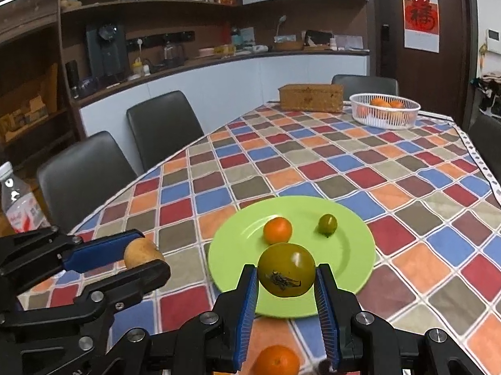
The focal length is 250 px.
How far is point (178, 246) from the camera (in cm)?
36.3
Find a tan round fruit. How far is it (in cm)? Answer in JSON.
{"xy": [142, 251], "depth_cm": 13.0}
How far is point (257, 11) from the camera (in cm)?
184.9
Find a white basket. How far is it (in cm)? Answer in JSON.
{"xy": [373, 116], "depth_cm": 76.2}
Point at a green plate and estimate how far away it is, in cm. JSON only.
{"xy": [238, 243], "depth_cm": 34.9}
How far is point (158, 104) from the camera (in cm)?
104.1
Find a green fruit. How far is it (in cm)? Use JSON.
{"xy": [285, 267], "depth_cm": 11.3}
